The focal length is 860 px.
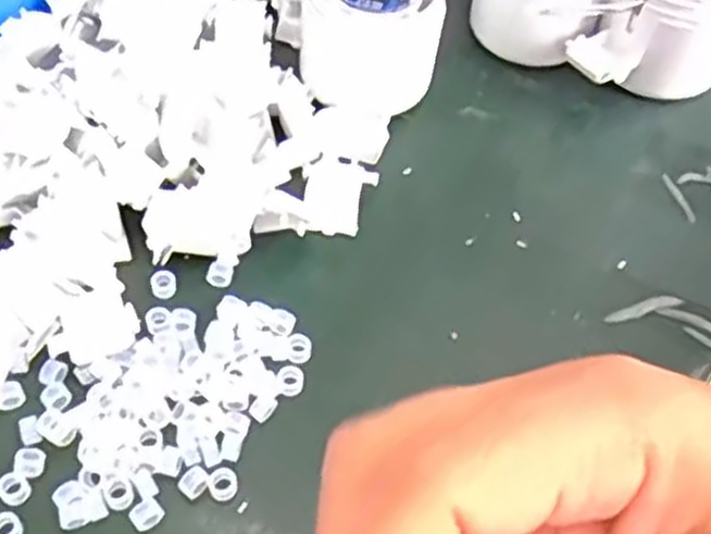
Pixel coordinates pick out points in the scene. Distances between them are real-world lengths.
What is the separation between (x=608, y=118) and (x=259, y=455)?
0.727 feet

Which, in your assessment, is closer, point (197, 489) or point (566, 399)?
point (566, 399)

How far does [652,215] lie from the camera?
34.7 centimetres

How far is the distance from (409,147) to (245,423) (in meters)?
0.142

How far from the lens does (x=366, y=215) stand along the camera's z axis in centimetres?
33.7

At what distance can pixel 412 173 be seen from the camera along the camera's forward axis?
1.166ft

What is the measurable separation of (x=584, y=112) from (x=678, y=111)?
4.4cm

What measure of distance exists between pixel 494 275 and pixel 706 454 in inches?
7.02

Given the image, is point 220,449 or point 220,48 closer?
point 220,449

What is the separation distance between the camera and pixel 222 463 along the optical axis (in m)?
0.271

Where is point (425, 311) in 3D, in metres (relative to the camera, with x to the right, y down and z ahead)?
(0.026, 0.016, 0.314)

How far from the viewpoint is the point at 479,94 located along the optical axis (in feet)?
1.273

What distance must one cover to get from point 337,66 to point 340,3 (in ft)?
0.083

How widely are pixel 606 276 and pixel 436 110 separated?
10.7 centimetres

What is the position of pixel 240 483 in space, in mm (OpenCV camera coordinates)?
(-36, 68, 270)

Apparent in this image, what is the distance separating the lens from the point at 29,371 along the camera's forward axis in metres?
0.286

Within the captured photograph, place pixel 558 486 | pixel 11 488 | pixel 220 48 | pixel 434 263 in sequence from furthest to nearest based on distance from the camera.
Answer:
pixel 220 48 > pixel 434 263 > pixel 11 488 > pixel 558 486

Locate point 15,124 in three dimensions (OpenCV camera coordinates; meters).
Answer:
(-0.130, -0.055, 0.330)

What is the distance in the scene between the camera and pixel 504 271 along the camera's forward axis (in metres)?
0.329

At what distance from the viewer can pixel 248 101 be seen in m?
0.350

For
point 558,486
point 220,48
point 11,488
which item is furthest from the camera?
point 220,48

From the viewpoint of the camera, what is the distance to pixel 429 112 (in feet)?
1.241

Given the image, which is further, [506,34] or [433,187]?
[506,34]
